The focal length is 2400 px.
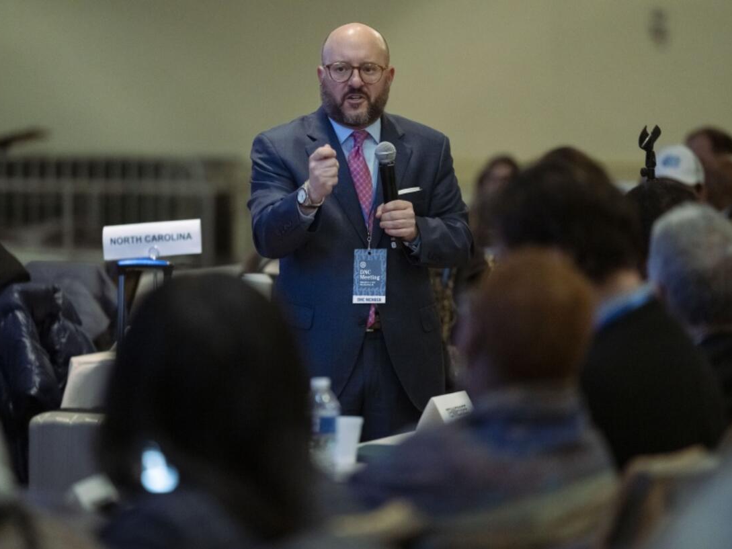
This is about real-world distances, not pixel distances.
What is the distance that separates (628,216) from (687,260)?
289 millimetres

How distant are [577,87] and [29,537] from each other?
1668 cm

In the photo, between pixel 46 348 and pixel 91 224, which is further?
pixel 91 224

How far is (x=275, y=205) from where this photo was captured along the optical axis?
262 inches

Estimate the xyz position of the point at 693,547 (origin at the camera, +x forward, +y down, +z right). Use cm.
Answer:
(315, 36, 43)

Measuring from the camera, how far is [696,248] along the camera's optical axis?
4759 millimetres

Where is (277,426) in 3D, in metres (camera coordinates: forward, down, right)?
(3.03, 0.19, -0.11)

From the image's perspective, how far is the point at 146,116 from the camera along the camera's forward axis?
65.2 feet

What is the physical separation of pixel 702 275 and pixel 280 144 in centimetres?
250

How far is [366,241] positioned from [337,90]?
1.48 feet

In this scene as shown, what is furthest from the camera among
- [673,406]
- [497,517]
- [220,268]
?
[220,268]

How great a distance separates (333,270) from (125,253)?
1.02 m

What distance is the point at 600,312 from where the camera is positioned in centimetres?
439

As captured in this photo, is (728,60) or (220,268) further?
(728,60)

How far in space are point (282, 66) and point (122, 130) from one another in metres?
1.54

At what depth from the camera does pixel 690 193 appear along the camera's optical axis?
23.6 ft

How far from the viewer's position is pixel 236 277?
321cm

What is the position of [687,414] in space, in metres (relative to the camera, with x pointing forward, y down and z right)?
(4.22, 0.25, 0.57)

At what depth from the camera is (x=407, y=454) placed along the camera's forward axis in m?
3.44

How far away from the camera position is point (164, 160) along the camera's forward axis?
64.5 feet

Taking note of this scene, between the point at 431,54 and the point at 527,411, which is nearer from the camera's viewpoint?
the point at 527,411

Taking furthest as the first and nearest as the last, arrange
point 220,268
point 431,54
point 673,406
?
point 431,54, point 220,268, point 673,406

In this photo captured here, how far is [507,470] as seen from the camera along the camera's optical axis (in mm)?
3315
